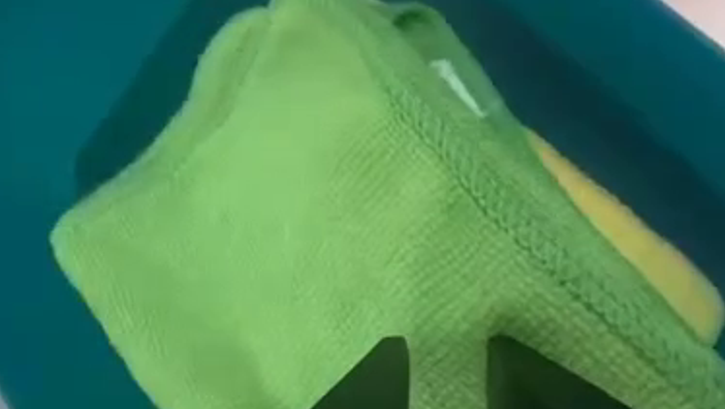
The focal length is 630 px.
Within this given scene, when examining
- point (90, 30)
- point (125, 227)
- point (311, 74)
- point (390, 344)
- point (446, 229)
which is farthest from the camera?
point (90, 30)

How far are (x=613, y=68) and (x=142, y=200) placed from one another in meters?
0.137

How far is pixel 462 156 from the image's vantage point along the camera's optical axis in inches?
5.04

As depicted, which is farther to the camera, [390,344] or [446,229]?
[446,229]

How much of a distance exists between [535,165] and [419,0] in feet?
0.329

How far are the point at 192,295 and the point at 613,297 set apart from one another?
109 millimetres

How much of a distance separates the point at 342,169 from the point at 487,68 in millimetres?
74

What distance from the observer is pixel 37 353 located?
0.194 m

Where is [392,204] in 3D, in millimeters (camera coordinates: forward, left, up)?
(135, -6, 0)

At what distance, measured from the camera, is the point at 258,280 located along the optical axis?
15.8 cm

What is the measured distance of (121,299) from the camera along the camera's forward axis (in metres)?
0.176

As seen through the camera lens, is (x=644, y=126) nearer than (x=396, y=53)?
No

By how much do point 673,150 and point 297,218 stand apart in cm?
10.2

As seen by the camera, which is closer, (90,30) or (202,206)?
(202,206)

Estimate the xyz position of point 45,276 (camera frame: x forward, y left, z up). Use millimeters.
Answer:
(218, 109, -25)

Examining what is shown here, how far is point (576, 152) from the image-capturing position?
0.181 meters

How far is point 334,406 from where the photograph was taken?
0.076m

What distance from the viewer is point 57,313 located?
8.23 inches

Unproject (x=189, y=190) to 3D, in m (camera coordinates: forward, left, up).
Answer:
(0.178, 0.048, 0.004)

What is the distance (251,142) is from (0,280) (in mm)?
106

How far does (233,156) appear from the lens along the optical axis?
0.172 metres

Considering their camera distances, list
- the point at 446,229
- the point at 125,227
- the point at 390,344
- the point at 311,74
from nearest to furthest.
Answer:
the point at 390,344
the point at 446,229
the point at 311,74
the point at 125,227

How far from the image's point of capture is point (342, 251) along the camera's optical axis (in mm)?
142
